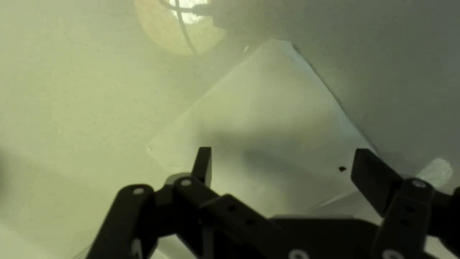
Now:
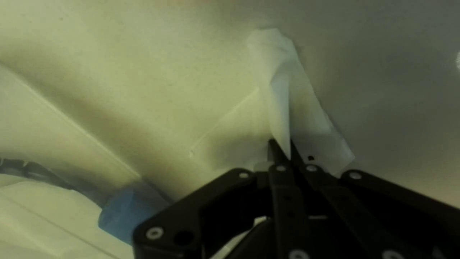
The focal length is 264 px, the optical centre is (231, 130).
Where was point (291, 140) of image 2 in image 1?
moved
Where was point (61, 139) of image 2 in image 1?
out of view
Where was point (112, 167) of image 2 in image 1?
out of view
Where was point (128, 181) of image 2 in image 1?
out of view
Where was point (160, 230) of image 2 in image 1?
on the gripper
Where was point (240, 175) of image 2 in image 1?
on the gripper
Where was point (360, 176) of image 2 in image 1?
on the gripper
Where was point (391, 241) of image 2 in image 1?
on the gripper
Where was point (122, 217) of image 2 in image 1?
out of view
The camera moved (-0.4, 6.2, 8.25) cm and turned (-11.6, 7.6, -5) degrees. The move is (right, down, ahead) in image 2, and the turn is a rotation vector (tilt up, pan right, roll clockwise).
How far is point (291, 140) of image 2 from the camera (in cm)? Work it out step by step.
Match in image 1: it moved, so can't triangulate
Depth ≈ 16.2 cm
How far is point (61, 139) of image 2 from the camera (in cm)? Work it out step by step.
Match in image 1: out of view, so can't triangulate
Depth ≈ 16.6 cm
